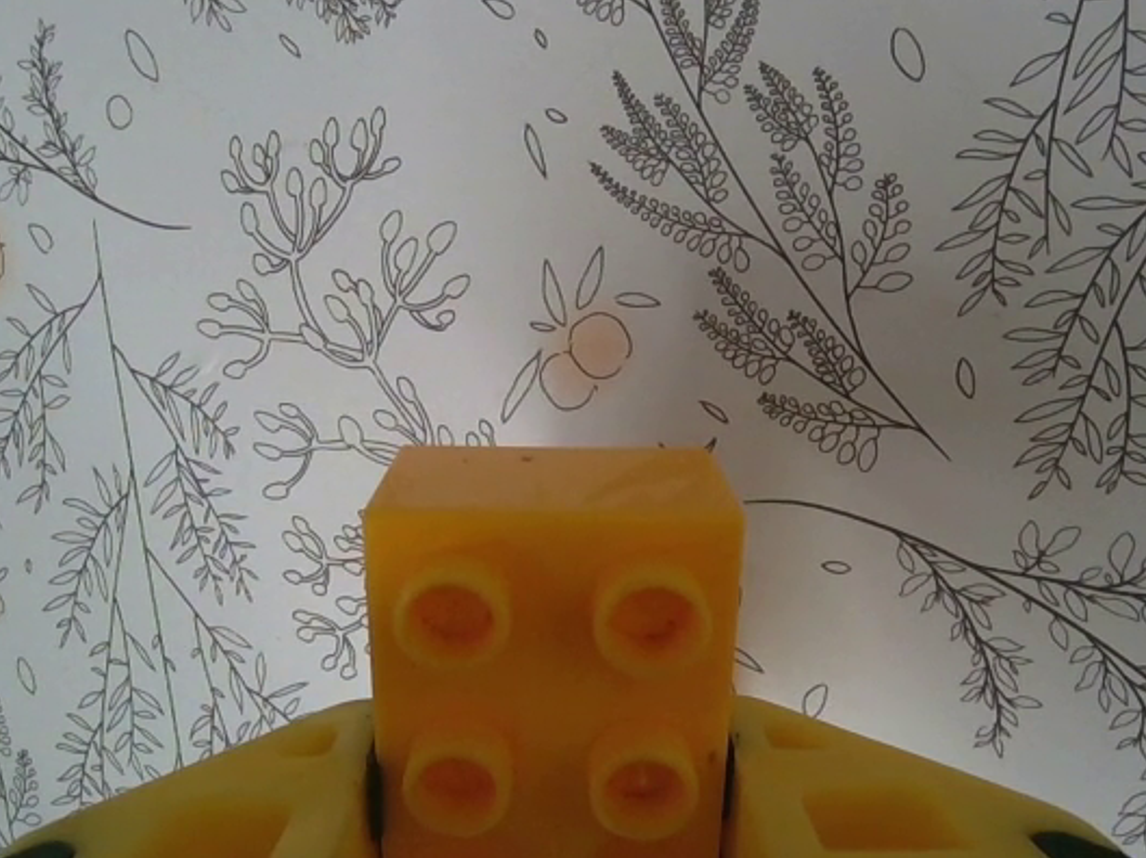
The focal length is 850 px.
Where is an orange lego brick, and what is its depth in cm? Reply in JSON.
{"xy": [553, 588], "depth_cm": 7.3}
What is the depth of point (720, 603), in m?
0.07
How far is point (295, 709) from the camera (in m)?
0.16
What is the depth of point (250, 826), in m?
0.07
